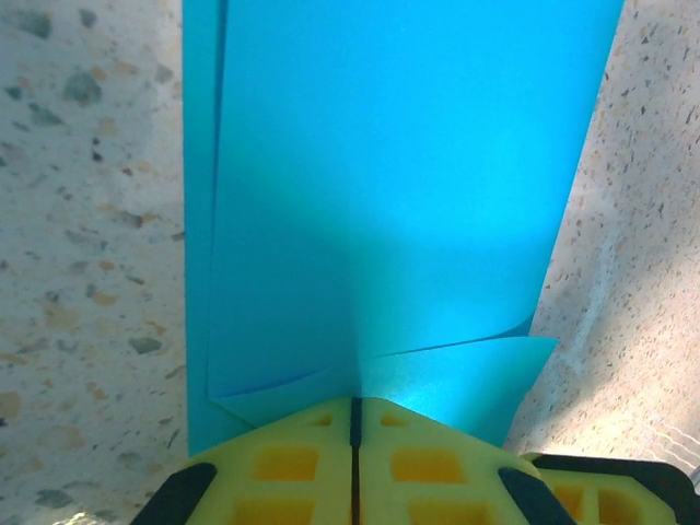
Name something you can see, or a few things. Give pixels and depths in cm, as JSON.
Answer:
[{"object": "paper", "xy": [394, 186], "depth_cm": 8.0}]

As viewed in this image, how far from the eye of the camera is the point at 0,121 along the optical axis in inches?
1.79

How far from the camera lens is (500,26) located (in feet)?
0.263

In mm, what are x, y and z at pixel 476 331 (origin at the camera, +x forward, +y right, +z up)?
(110, 33, -18)

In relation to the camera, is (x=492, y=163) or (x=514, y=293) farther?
(x=514, y=293)

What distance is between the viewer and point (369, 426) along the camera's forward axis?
75 mm

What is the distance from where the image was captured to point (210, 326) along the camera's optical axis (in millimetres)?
68

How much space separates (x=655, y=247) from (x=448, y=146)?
129 millimetres

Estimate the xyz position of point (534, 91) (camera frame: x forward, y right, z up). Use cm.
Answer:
(9.2, 4.0, 3.7)

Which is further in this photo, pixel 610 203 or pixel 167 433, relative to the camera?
pixel 610 203

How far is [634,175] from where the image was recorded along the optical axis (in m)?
0.134

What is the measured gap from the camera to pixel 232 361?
7.2 centimetres

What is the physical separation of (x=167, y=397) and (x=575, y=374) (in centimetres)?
15.0

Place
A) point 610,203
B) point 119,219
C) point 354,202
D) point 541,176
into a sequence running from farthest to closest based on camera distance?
point 610,203, point 541,176, point 354,202, point 119,219

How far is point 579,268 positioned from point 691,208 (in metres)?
0.081

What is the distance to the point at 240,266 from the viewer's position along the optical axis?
0.221 ft

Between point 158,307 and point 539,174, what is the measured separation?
8.9 cm

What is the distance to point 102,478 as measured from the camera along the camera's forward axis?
0.066 meters
